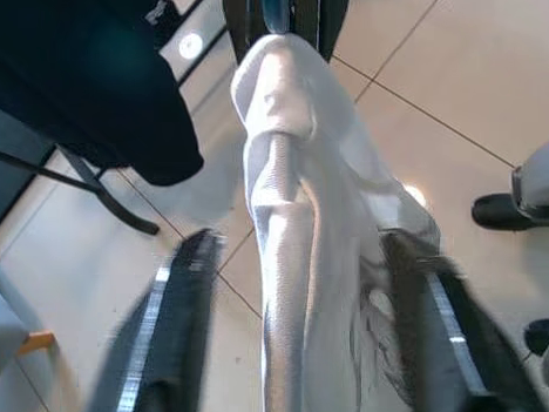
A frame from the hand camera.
Calculate the distance from the spot at pixel 101,173 to the spot at pixel 312,236. (Unit: millimeters) Tell me briefly.
Straight line: 1161 mm.
The spot at pixel 387,71 or the spot at pixel 180,286, which one's closer? Answer in a sentence.
The spot at pixel 180,286 is nearer the lens.
Estimate how far the spot at pixel 103,377 lies from the spot at pixel 466,298 in the physical scene. (Unit: millimeters) Tell me briefly.
Somewhere around 61 mm.
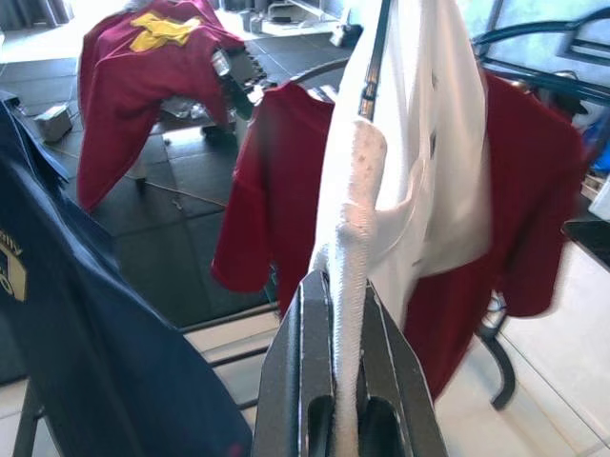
Calculate the distance from the spot at pixel 285,418 to the spot at pixel 529,398. (Unit: millimeters) Tell me briefly.
Straight line: 1102 mm.
The spot at pixel 542,434 or the spot at pixel 314,356, which one's closer? Answer in a sentence.
The spot at pixel 314,356 is nearer the lens.
Estimate how far the spot at pixel 265,390 lies from the spot at pixel 426,417 in the physical scene. (Unit: millimeters) Tell me briefly.
Somewhere around 28 mm.
